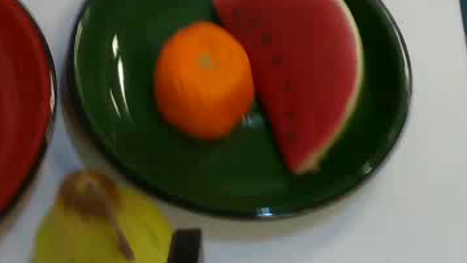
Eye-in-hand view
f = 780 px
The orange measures 6.1 cm across.
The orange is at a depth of 47.9 cm.
